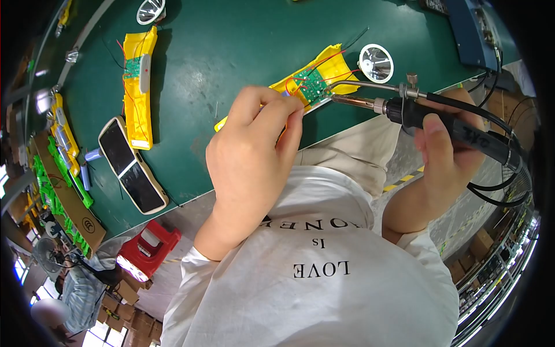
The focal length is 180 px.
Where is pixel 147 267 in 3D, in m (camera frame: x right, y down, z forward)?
(-0.892, 0.693, 0.925)

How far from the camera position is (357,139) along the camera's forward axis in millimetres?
376

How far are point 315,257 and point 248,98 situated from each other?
177 mm

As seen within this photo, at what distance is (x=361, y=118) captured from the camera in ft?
0.64

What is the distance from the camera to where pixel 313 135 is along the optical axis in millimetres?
207

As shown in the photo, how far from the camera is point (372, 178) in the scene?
36.5 cm

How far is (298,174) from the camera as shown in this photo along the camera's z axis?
34.1 centimetres

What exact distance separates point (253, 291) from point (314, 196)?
19.7 centimetres

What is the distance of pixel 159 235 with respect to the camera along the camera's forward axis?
121.6 cm

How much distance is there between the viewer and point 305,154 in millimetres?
381

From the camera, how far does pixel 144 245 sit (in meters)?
1.22

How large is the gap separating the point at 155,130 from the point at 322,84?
21.3cm

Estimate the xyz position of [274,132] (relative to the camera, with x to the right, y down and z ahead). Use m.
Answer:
(0.002, -0.027, 0.121)

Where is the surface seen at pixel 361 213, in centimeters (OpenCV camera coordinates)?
(18.1, 8.3, 32.1)

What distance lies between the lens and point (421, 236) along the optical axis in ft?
0.64
